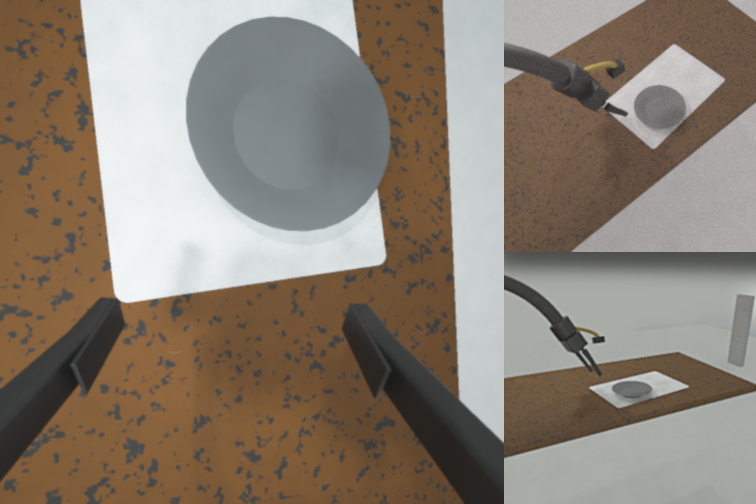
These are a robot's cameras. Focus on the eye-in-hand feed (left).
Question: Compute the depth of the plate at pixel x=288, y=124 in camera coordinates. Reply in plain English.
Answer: It's about 0.192 m away.

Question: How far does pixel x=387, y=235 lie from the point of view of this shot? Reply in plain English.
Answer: The depth is 0.215 m.

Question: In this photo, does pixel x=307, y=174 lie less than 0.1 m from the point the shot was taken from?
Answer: No

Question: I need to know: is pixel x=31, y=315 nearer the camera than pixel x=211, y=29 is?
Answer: Yes

